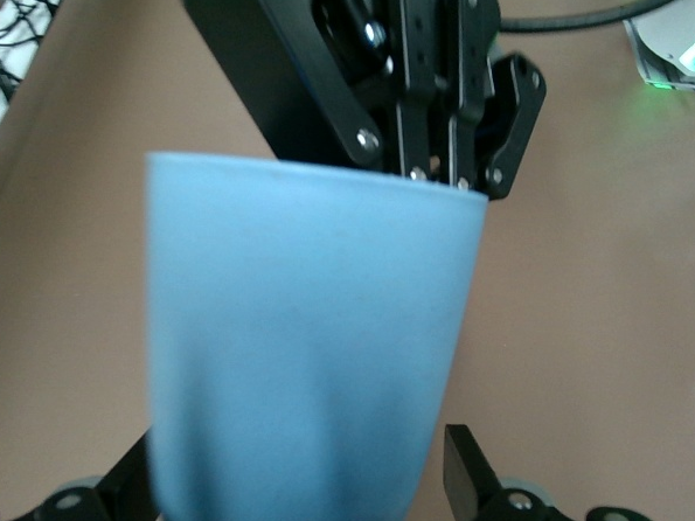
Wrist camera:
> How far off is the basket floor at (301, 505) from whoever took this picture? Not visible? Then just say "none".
none
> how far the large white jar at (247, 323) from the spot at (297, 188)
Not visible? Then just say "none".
none
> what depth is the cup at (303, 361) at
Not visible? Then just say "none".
10.1 cm
